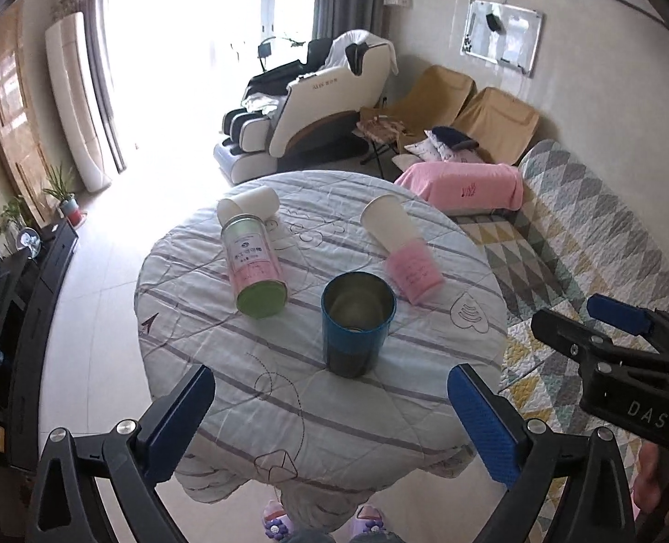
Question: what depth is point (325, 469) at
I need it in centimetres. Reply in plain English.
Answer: The depth is 23.3 centimetres.

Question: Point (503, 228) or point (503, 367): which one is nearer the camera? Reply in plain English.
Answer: Pretty sure it's point (503, 367).

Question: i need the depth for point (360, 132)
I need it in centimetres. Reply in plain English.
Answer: 194.5 centimetres from the camera.

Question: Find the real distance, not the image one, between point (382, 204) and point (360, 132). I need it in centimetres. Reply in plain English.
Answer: 179.6 centimetres

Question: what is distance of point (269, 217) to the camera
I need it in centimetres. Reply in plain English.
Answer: I'd say 47.6 centimetres.

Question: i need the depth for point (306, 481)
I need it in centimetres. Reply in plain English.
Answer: Around 22.7 centimetres.

